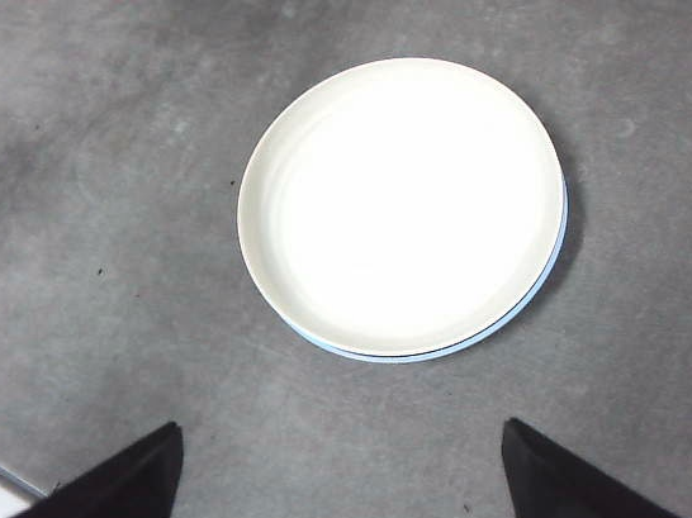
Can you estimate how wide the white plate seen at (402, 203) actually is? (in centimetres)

20.5 cm

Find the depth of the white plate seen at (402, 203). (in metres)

0.391 m

